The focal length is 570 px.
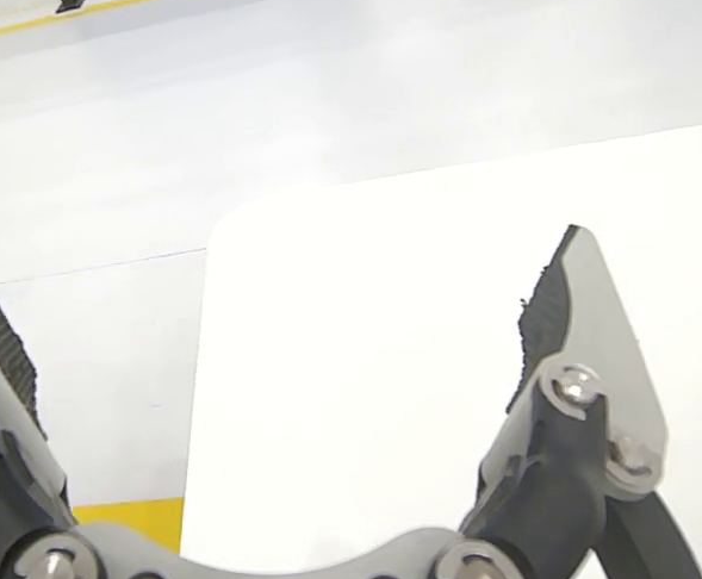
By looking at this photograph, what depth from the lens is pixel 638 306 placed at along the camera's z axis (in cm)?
40.1

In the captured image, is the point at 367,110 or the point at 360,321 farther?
the point at 367,110

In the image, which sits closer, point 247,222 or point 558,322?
point 558,322

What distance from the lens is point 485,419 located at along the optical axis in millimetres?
361

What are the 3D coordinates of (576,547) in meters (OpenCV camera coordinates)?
(0.027, 0.031, 0.078)

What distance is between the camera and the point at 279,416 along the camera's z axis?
1.201ft

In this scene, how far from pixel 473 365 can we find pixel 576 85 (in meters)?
1.556

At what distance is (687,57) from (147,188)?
5.320ft

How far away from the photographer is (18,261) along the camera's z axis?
4.794ft

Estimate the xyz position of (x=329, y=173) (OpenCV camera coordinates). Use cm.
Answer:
(-5.6, -31.7, 156.1)

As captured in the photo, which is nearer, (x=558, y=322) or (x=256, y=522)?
(x=558, y=322)

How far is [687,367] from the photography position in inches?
14.65

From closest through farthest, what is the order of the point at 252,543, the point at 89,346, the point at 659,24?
1. the point at 252,543
2. the point at 89,346
3. the point at 659,24

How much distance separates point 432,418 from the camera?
1.192ft

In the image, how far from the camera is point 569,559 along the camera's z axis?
0.077 m

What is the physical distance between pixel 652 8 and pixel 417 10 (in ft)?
2.468

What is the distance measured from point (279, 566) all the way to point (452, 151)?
138.9cm

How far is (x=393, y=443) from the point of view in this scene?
0.355 meters

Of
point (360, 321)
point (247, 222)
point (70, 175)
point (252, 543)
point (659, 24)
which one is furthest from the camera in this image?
point (659, 24)

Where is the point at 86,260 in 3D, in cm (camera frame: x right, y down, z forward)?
(-70.0, -7.0, 144.6)

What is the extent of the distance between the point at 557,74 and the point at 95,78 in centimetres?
160.1

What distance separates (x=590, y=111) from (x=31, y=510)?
1.770m

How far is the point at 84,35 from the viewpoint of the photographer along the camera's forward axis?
85.86 inches
